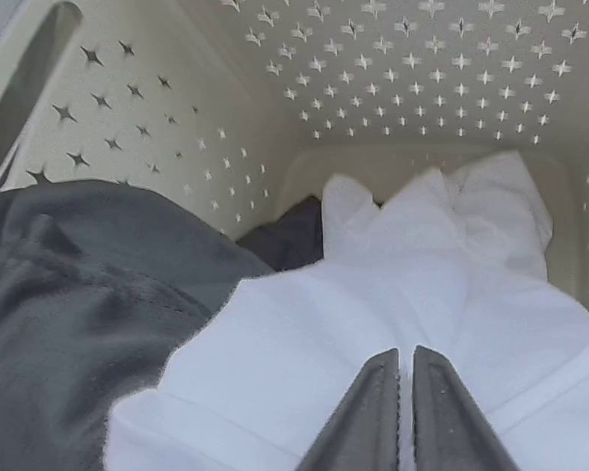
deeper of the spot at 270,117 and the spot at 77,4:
The spot at 270,117.
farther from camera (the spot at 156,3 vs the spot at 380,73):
The spot at 380,73.
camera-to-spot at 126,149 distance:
0.28 m.
